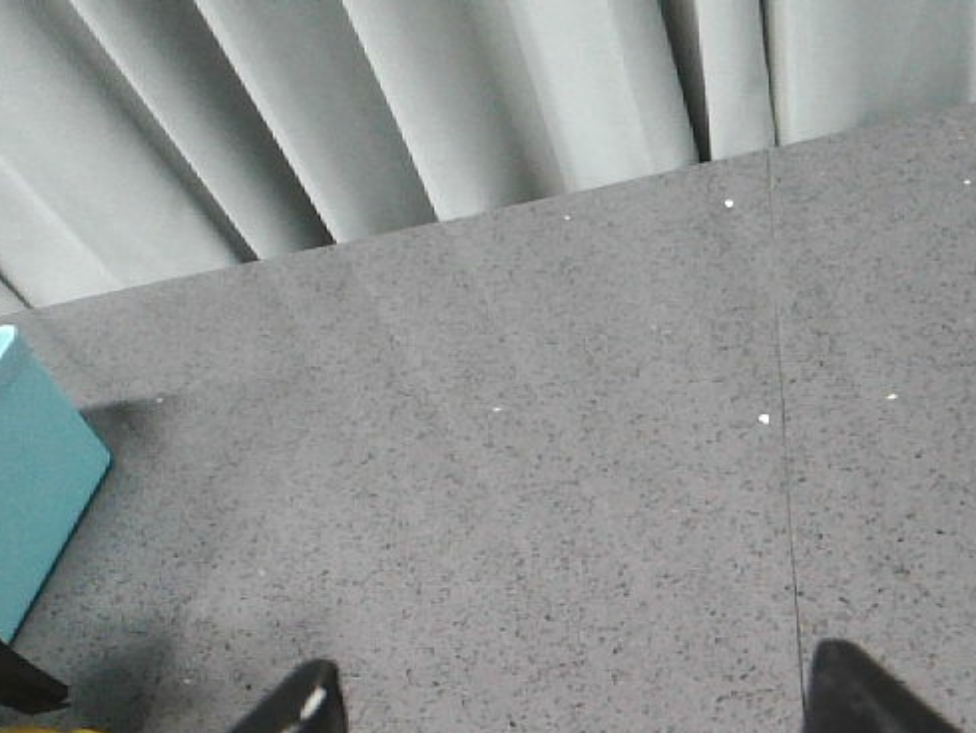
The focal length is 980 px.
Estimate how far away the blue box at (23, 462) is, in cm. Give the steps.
True size ≈ 15.1 cm
Edges: (23, 343), (23, 618)
Size in pixels = 618 − 343 = 275 px
Distance from the camera = focal length × true size / size in pixels = 980 × 15.1 / 275 = 53.8 cm
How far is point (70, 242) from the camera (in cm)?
74.5
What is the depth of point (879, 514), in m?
0.419
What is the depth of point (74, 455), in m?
0.584
